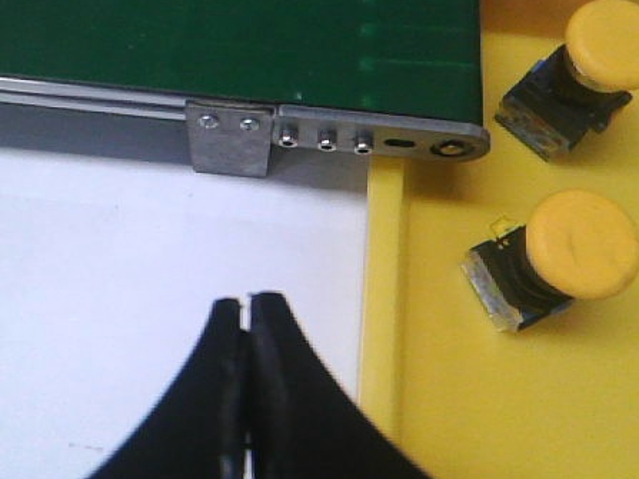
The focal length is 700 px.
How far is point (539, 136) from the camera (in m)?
0.318
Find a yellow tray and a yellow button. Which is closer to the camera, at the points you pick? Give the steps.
Yellow tray: at (573, 418), depth ≈ 28.7 cm
Yellow button: at (583, 246), depth ≈ 23.6 cm
Depths: 23.6 < 28.7
Answer: yellow button
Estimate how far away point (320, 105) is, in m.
0.260
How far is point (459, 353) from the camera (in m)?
0.296
